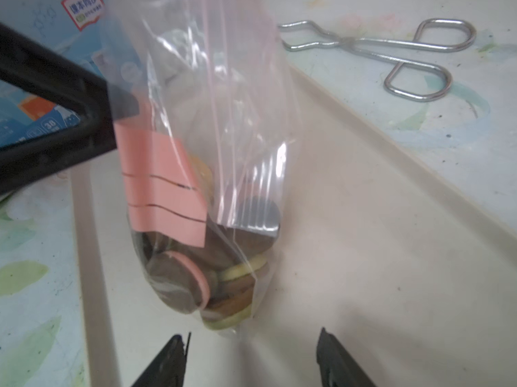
> Determine the left-right offset of the beige tray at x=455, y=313 from the fingertips. Round it. Say it as you would aloud.
four inches to the right
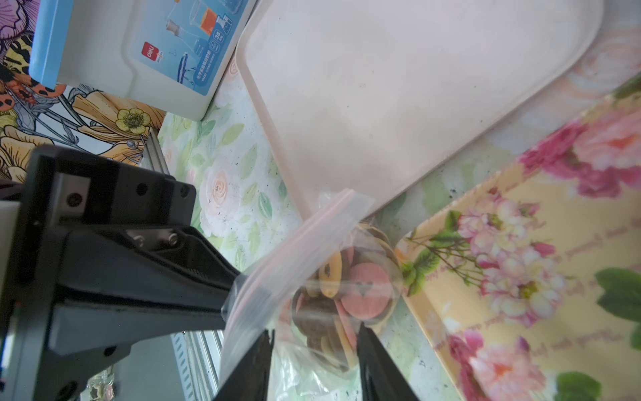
> Determine the left-right offset of the ziploc bag at x=259, y=294 from the fingertips. Round it. Say it as you would aloud.
one inch to the left
